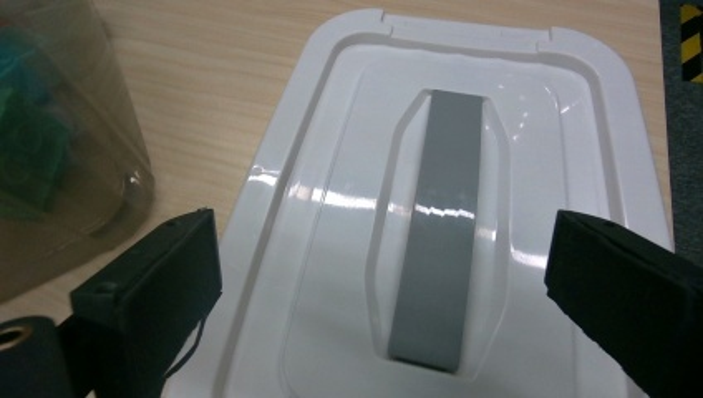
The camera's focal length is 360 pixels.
Prompt: Which lies at the greater depth: the grey handle strip at (x=439, y=240) or the lid at (x=531, y=124)? Answer in a sentence.
Response: The lid is the more distant one.

Prompt: depth from camera for the spot at pixel (x=144, y=253)
Tell me briefly.
Response: Close to 6.6 centimetres.

Prompt: What distance separates the spot at pixel (x=115, y=141) from the camera? Tell me briefly.
Response: Around 18.4 centimetres.

Prompt: At what distance from the camera does the spot at pixel (x=77, y=17) appear? Tell me briefly.
Response: 22.9 centimetres or so.

Prompt: How far is the spot at pixel (x=480, y=245) from me, looking through this camera? Tell me briefly.
Response: Maybe 14.3 centimetres.

